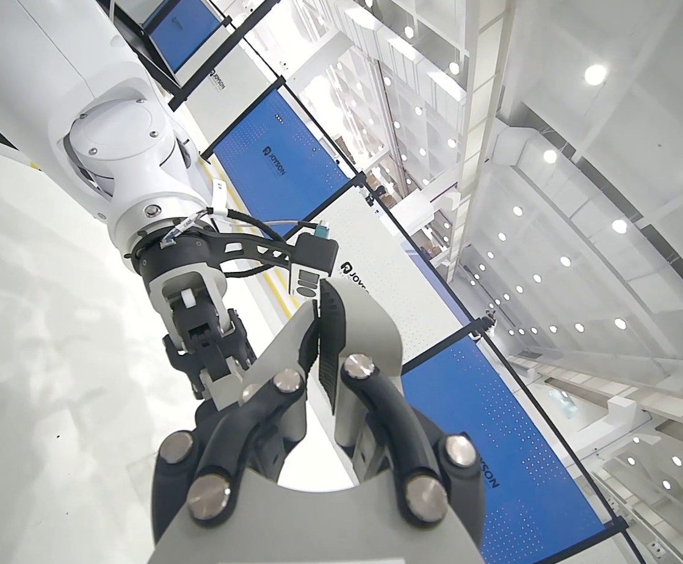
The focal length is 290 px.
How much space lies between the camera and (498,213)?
552.2cm

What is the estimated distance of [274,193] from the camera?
7.073 ft

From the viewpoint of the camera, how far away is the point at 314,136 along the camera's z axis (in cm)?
211.0

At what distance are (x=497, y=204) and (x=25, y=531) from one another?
6.25 meters

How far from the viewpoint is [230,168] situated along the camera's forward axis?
222.5 cm

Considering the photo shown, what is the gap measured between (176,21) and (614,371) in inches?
308.04

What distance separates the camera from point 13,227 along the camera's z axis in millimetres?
281

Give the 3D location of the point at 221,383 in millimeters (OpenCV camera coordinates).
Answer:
(-93, 80, 222)

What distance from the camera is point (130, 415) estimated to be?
0.29m

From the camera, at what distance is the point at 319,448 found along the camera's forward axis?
0.54 meters

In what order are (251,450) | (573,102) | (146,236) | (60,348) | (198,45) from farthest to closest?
(573,102) > (198,45) > (60,348) > (146,236) > (251,450)

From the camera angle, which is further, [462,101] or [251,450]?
[462,101]

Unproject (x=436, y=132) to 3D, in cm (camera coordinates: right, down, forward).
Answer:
(157.3, -248.4, 493.8)

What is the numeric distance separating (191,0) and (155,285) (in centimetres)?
319.2

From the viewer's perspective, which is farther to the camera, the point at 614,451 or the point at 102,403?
the point at 614,451

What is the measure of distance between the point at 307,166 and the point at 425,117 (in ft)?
12.28

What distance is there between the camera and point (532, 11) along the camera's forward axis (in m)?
2.89

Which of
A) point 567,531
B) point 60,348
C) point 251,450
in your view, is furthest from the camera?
point 567,531

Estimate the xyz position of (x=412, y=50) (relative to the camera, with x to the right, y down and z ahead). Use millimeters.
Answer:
(997, -3262, 4052)

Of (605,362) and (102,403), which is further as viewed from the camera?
(605,362)

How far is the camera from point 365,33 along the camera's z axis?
4.29 m

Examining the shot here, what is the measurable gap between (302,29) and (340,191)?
4.32m

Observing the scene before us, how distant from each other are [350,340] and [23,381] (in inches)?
11.86
